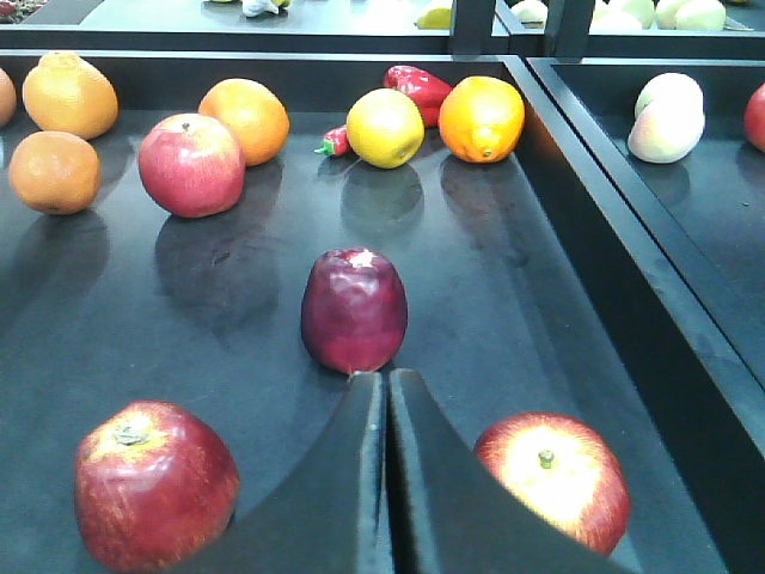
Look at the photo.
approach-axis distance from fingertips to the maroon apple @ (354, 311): 9.4 inches
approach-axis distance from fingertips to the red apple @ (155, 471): 4.7 inches
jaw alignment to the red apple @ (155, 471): 4.0 inches left / 4.4 inches down
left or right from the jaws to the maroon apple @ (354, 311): Left
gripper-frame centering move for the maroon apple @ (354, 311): 0.6 inches left / 3.5 inches down
